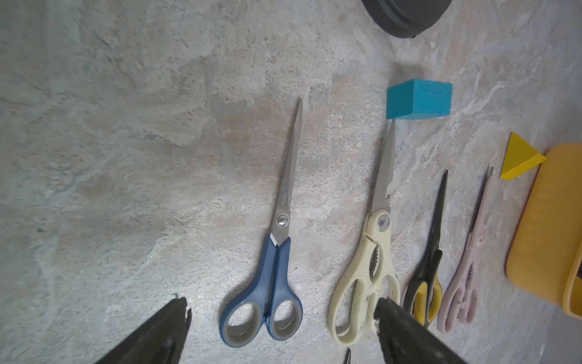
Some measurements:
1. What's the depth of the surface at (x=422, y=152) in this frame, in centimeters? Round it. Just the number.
21
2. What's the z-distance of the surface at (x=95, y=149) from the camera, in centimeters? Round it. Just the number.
11
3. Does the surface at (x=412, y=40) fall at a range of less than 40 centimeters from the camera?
yes
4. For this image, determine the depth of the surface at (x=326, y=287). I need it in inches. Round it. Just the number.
7
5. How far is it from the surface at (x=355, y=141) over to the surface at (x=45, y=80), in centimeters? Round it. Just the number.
19
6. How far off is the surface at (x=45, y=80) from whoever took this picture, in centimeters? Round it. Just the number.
10
